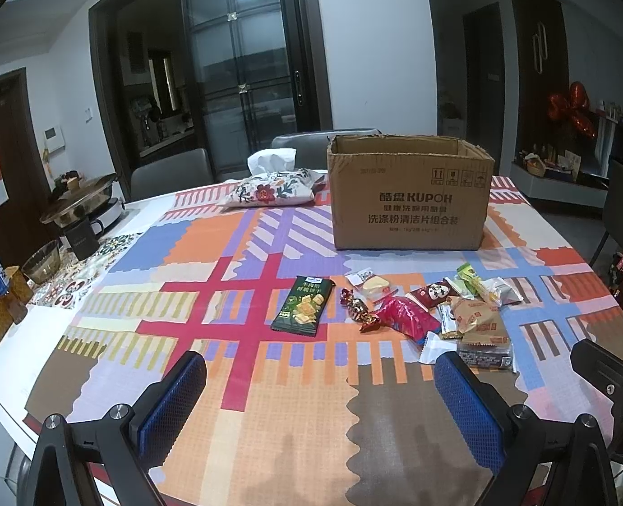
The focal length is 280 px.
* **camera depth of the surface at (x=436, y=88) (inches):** 48.2
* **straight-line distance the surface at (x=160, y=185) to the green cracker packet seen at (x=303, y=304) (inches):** 35.8
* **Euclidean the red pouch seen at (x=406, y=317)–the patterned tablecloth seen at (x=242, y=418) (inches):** 7.5
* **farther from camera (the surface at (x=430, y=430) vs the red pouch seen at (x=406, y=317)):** red pouch seen at (x=406, y=317)
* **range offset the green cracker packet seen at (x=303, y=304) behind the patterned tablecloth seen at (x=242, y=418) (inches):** 4.1
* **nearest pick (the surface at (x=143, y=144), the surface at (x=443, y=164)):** surface at (x=443, y=164)
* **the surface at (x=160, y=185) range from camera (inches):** 37.2
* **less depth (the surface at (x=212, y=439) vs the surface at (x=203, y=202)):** surface at (x=212, y=439)
